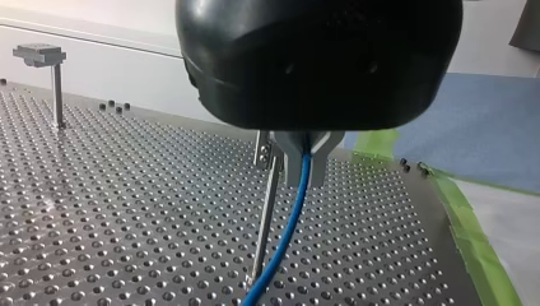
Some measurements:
Which lies at a shorter distance from the camera: point (55, 88) or point (201, 255)? Answer in a sentence. Out of point (55, 88) and point (201, 255), closest to the camera is point (201, 255).
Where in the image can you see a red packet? I don't see any red packet in this image.
If I drew a straight line from point (371, 219) to the thin clip post at (265, 211), how long would it be? Round it. Reply in plain English. Straight-line distance, point (371, 219) to the thin clip post at (265, 211): 20 centimetres.
